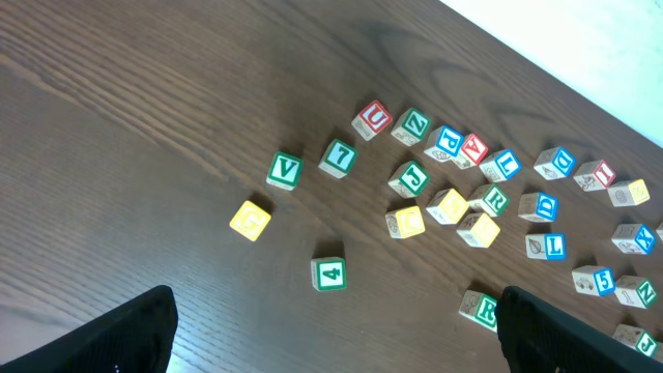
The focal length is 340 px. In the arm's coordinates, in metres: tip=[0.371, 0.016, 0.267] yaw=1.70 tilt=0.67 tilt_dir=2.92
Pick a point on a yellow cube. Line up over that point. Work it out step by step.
Yellow cube: at (250, 222)
Where the gripper would land: (264, 258)
Gap right in the image ≈ -0.016 m
Gap up in the image ≈ 0.036 m
Image right, in the arm's axes = (cos(yaw), sin(yaw)) = (cos(1.70), sin(1.70)) = (-0.129, 0.992)
Image up, in the arm's axes = (-sin(yaw), cos(yaw)) = (-0.992, -0.129)
Move = gap right × image right + gap up × image up = -0.016 × (-0.129, 0.992) + 0.036 × (-0.992, -0.129) = (-0.034, -0.021) m
Target = tip + move = (0.371, 0.016) + (-0.034, -0.021) = (0.337, -0.005) m
Distance to move = √((-0.034)² + (-0.021)²) = 0.040 m
Lined up already (within 0.02 m)? 0.040 ≥ 0.02, so no
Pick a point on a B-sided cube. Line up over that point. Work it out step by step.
B-sided cube: at (448, 206)
Where the gripper would land: (264, 258)
Gap right in the image ≈ 0.202 m
Gap up in the image ≈ 0.059 m
Image right, in the arm's axes = (cos(yaw), sin(yaw)) = (cos(1.70), sin(1.70)) = (-0.129, 0.992)
Image up, in the arm's axes = (-sin(yaw), cos(yaw)) = (-0.992, -0.129)
Move = gap right × image right + gap up × image up = 0.202 × (-0.129, 0.992) + 0.059 × (-0.992, -0.129) = (-0.085, 0.193) m
Target = tip + move = (0.371, 0.016) + (-0.085, 0.193) = (0.286, 0.209) m
Distance to move = √((-0.085)² + 0.193²) = 0.211 m
Lined up already (within 0.02 m)? 0.211 ≥ 0.02, so no
